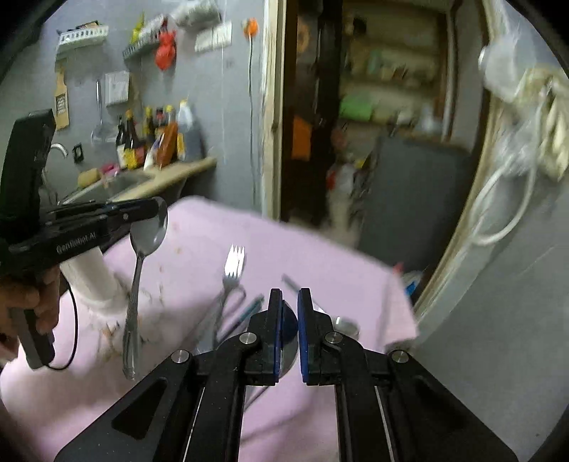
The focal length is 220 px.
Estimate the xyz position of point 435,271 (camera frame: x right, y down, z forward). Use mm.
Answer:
(564, 121, 686)

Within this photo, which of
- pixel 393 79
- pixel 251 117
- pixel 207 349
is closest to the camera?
pixel 207 349

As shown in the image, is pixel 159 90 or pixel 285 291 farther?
pixel 159 90

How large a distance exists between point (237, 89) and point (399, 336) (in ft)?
2.698

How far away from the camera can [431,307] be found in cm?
71.3

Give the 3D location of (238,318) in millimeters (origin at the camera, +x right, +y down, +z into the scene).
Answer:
(-59, 97, 252)

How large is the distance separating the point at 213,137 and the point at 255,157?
7.92 inches

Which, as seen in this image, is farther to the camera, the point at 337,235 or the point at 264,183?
the point at 337,235

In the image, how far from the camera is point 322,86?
1181 millimetres

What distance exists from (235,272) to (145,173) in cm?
66.4

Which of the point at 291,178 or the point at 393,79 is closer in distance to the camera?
the point at 291,178

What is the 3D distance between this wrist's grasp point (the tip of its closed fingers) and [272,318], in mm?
38

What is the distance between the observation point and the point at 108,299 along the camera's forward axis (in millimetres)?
229

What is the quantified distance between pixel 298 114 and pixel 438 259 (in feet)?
3.860

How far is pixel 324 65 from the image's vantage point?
1089 mm

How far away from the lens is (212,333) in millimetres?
231

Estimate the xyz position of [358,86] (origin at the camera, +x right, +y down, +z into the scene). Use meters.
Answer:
(0.603, -1.276, 1.429)

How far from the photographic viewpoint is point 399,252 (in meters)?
1.057

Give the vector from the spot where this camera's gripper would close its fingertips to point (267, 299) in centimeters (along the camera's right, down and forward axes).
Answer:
(-2.6, 4.2, 15.1)

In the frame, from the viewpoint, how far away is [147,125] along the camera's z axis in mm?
730

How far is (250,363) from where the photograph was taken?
0.222 feet

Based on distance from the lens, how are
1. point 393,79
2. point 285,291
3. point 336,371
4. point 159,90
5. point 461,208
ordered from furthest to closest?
point 393,79
point 461,208
point 159,90
point 285,291
point 336,371

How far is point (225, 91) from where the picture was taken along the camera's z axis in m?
0.617

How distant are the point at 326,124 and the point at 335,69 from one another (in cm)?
42.6

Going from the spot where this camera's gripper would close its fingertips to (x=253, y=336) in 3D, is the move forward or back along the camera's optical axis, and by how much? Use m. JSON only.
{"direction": "back", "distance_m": 0.051}

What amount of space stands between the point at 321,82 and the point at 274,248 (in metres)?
1.355

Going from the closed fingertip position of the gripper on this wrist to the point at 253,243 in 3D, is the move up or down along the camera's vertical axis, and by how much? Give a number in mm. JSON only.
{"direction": "up", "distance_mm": 30}
